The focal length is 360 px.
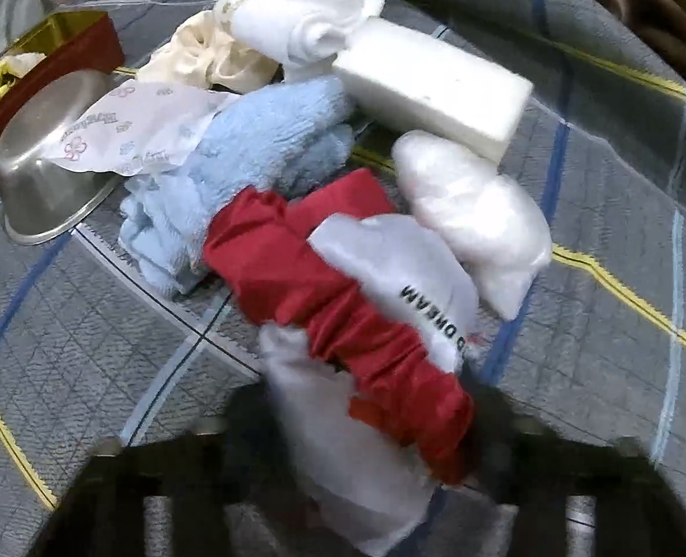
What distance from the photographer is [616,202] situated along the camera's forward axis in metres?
0.163

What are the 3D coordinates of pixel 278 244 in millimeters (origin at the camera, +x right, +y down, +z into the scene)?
(-19, -10, 103)

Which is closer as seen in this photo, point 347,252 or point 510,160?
point 347,252

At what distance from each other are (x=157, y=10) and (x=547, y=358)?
44.9 centimetres

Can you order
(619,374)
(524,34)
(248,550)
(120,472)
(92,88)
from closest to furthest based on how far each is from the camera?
(120,472), (248,550), (619,374), (92,88), (524,34)

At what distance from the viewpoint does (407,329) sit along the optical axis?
4.02 inches

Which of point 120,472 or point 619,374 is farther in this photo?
point 619,374

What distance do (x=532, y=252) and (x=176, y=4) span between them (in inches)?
15.72

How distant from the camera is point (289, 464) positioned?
0.306ft

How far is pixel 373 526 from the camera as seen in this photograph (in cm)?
8.6

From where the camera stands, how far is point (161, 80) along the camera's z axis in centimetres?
17.0

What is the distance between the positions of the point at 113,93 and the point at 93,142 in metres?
0.046

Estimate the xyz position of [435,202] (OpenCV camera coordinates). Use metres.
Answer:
(0.031, -0.026, 0.117)

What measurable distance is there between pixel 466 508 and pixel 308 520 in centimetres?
5.6

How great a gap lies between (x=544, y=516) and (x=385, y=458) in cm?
5.2

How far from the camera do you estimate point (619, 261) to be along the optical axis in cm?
14.7

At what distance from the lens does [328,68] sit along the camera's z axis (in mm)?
138

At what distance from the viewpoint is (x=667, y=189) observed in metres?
0.170

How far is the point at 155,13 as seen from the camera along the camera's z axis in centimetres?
26.0

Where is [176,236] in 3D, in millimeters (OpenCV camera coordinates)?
(-55, -13, 109)

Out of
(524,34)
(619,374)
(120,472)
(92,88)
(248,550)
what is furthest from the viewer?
(524,34)

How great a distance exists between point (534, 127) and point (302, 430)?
0.210 m

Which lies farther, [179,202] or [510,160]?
[510,160]
